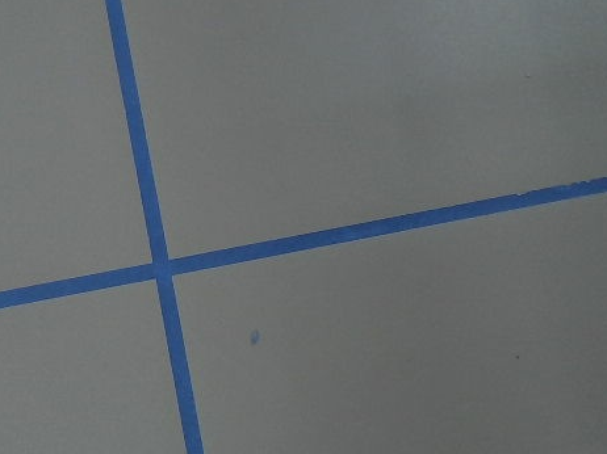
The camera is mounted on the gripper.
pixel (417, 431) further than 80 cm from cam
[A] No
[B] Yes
[A]
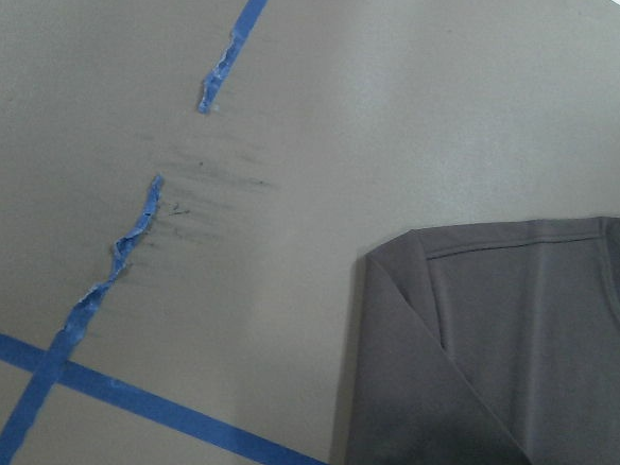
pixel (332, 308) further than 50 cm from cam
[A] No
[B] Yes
[A]
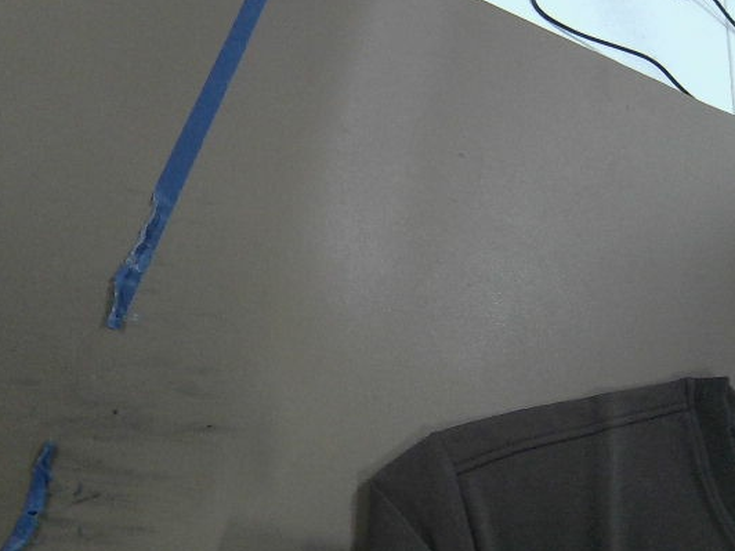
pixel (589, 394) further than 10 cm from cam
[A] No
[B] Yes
[B]
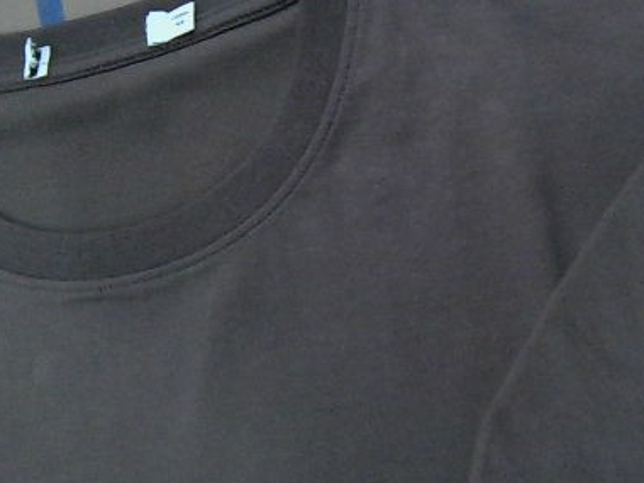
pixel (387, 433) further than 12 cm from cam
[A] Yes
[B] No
[A]
